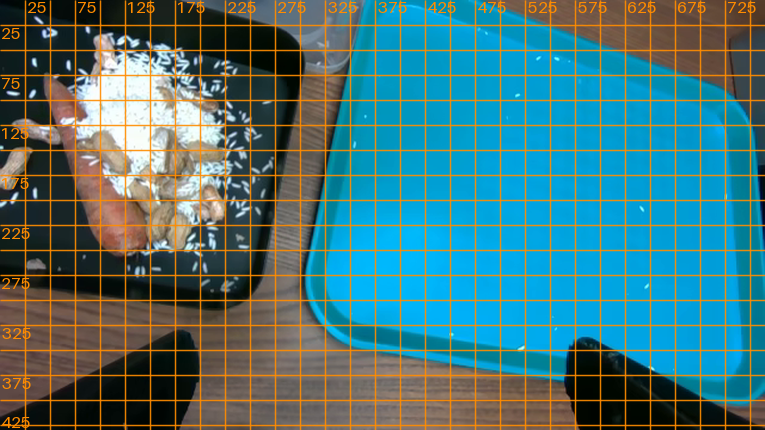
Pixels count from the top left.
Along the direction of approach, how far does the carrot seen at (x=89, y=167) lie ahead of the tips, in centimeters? ~14.6 cm.
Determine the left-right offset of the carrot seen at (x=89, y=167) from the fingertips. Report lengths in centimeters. 17.4 cm left.
